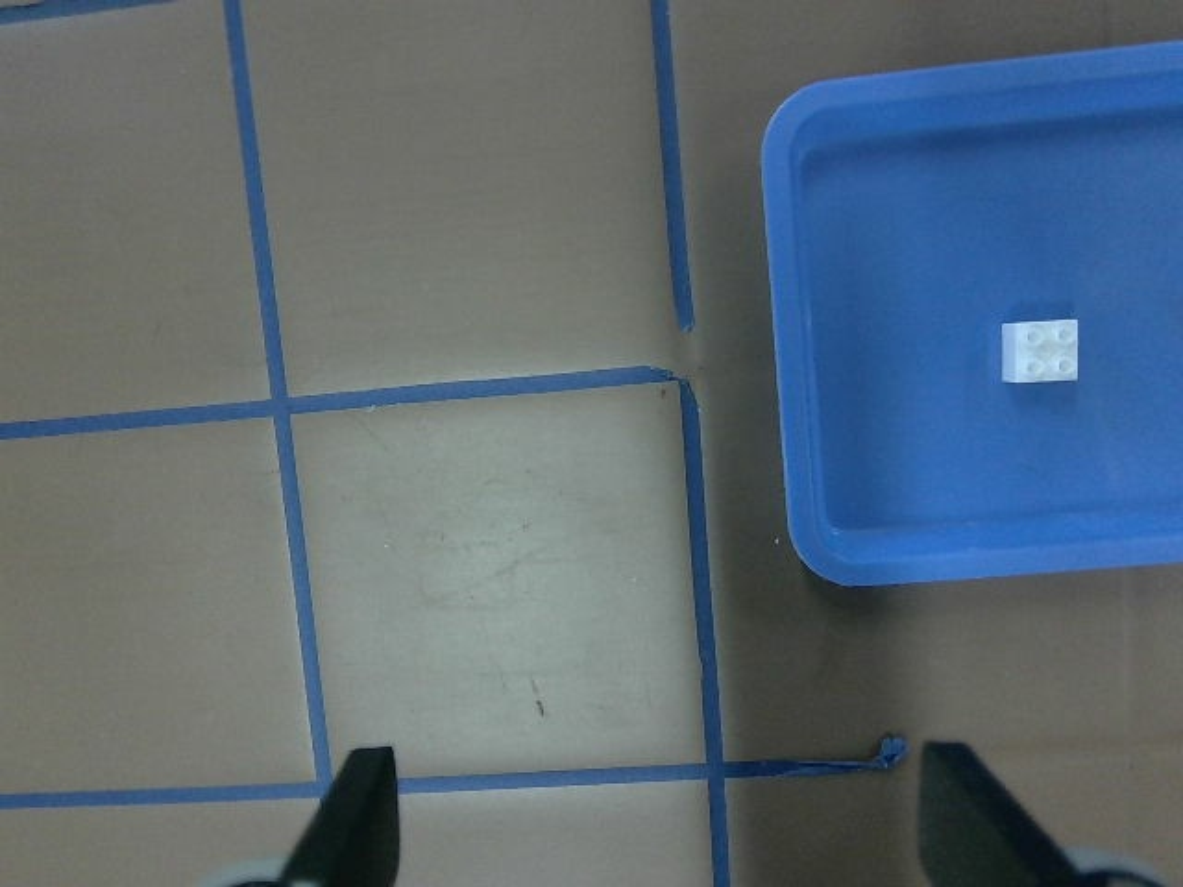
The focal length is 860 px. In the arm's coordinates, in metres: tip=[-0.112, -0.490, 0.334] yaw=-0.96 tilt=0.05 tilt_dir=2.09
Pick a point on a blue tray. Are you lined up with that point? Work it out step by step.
Blue tray: at (947, 204)
Going straight down, the gripper lands at: (649, 484)
Gap right in the image ≈ 0.165 m
Gap up in the image ≈ 0.158 m
Image right, in the arm's axes = (cos(yaw), sin(yaw)) = (cos(-0.96), sin(-0.96)) = (0.574, -0.819)
Image up, in the arm's axes = (-sin(yaw), cos(yaw)) = (0.819, 0.574)
Move = gap right × image right + gap up × image up = 0.165 × (0.574, -0.819) + 0.158 × (0.819, 0.574) = (0.224, -0.044) m
Target = tip + move = (-0.112, -0.490) + (0.224, -0.044) = (0.112, -0.534) m
Distance to move = √(0.224² + (-0.044)²) = 0.228 m
Lined up (within 0.02 m)? 0.228 ≥ 0.02, so no
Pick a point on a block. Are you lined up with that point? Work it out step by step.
Block: at (1037, 346)
Going straight down, the gripper lands at: (649, 484)
Gap right in the image ≈ 0.209 m
Gap up in the image ≈ 0.078 m
Image right, in the arm's axes = (cos(yaw), sin(yaw)) = (cos(-0.96), sin(-0.96)) = (0.574, -0.819)
Image up, in the arm's axes = (-sin(yaw), cos(yaw)) = (0.819, 0.574)
Move = gap right × image right + gap up × image up = 0.209 × (0.574, -0.819) + 0.078 × (0.819, 0.574) = (0.184, -0.126) m
Target = tip + move = (-0.112, -0.490) + (0.184, -0.126) = (0.072, -0.616) m
Distance to move = √(0.184² + (-0.126)²) = 0.223 m
Lined up (within 0.02 m)? 0.223 ≥ 0.02, so no
